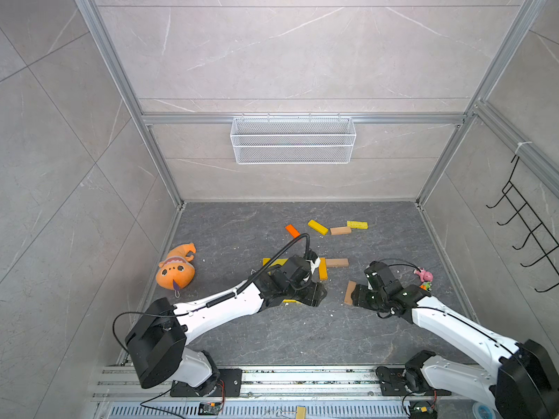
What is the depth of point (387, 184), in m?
1.198
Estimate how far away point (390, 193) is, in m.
1.246
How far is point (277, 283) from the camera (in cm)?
62.8
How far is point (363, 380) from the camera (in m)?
0.761
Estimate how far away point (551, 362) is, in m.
0.424
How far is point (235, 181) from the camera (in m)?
1.171
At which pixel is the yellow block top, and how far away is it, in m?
(318, 227), 1.120 m
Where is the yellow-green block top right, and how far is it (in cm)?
(352, 224), 112.8 cm
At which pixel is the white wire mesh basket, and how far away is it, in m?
(319, 145), 0.952 m
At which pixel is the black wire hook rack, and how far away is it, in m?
(537, 230), 0.699 m
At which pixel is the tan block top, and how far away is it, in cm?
(336, 230), 111.3 cm
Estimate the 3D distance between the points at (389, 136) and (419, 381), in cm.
83.4
